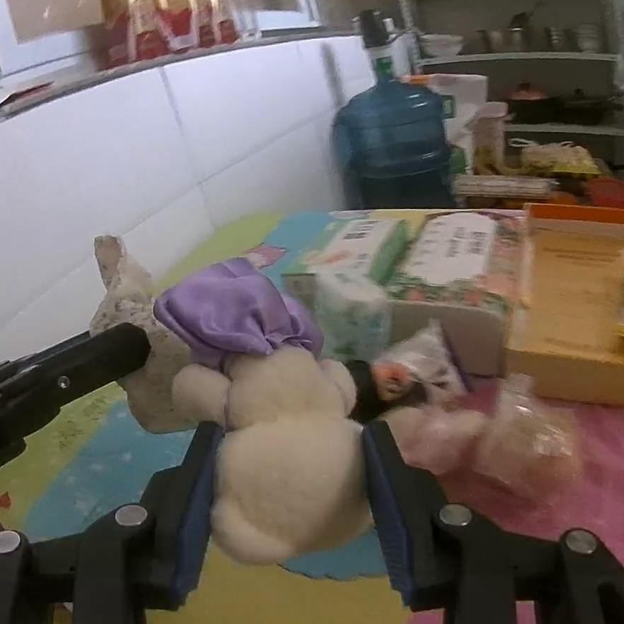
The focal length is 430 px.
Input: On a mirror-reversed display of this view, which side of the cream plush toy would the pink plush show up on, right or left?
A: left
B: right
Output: A: left
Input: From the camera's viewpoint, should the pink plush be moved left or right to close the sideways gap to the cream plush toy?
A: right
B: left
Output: B: left
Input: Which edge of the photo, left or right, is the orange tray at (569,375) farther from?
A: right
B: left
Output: B: left
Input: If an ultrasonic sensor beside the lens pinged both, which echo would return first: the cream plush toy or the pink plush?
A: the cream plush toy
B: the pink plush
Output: A: the cream plush toy
